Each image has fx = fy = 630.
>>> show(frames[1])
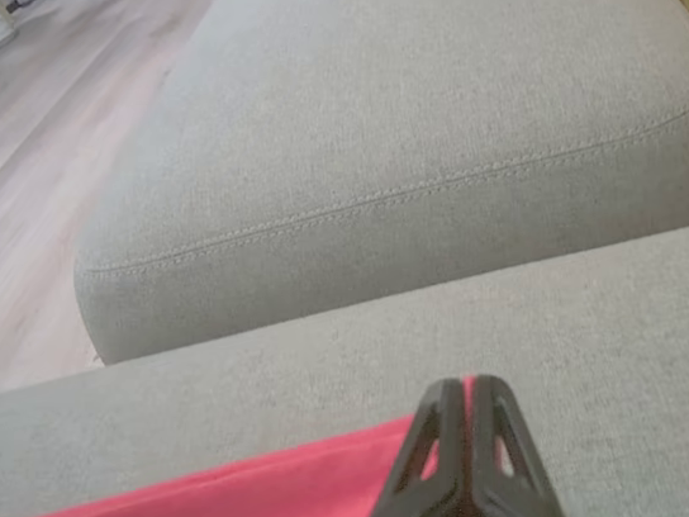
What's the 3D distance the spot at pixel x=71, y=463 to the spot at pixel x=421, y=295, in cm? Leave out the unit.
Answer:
18.0
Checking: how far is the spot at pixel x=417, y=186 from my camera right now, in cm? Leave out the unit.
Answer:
44.3
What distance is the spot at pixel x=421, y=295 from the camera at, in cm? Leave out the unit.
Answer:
32.4
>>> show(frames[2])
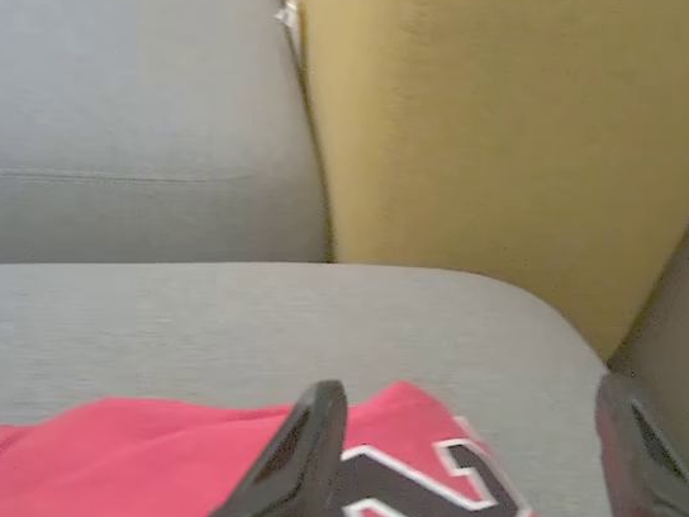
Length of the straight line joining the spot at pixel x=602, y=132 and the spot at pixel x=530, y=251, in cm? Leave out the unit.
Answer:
10.6
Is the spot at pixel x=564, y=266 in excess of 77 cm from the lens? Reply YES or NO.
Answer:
NO
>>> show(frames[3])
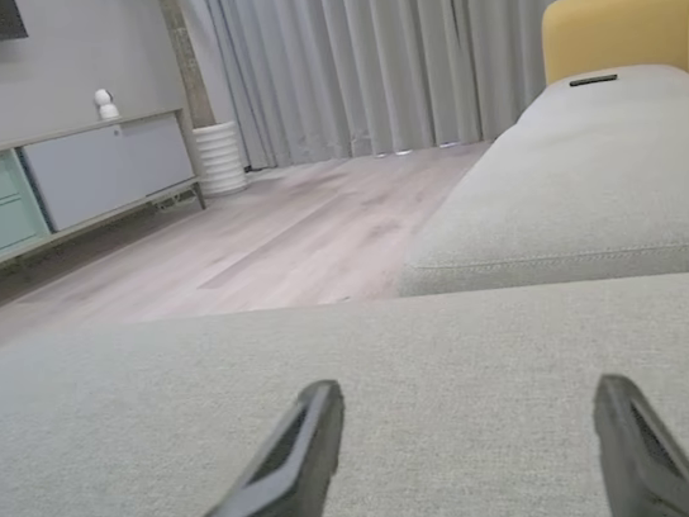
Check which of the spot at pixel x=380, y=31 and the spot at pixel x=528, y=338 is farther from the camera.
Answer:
spot at pixel x=380, y=31
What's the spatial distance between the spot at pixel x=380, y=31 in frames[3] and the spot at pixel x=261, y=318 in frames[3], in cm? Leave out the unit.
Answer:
368.5
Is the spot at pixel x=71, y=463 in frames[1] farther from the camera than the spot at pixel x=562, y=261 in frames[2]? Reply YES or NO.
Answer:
NO
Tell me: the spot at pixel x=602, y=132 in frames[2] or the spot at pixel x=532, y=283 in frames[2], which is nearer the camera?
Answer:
spot at pixel x=602, y=132 in frames[2]
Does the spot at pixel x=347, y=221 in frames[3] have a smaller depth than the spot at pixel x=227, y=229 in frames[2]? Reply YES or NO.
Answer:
NO
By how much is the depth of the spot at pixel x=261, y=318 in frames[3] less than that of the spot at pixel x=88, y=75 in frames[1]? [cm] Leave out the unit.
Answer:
177.7
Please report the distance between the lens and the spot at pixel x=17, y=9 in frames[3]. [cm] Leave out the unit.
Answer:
288.7
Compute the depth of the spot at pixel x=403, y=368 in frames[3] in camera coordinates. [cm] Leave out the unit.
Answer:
37.3
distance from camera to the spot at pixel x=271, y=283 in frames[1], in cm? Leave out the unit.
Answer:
48.2
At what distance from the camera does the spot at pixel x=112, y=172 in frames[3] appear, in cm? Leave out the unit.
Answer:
288.0
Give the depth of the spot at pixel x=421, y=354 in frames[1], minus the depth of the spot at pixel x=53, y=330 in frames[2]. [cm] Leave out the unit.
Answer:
-6.7
